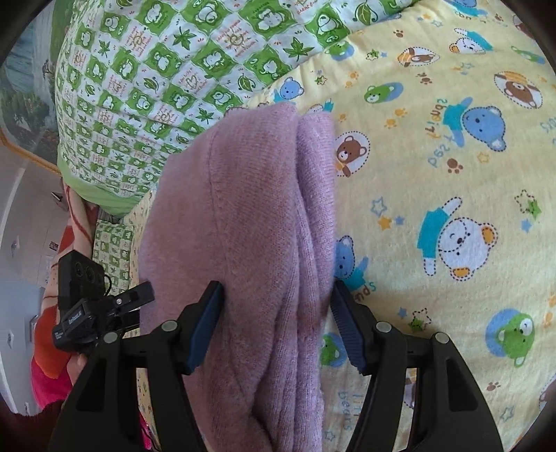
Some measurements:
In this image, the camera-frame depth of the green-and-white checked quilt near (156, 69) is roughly six inches.
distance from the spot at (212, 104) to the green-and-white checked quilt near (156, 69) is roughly four inches
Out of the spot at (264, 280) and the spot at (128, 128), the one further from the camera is the spot at (128, 128).
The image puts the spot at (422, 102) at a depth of three inches.
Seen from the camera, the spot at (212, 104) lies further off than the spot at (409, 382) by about six inches.
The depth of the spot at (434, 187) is three inches.
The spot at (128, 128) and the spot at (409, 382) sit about seventeen inches from each other.
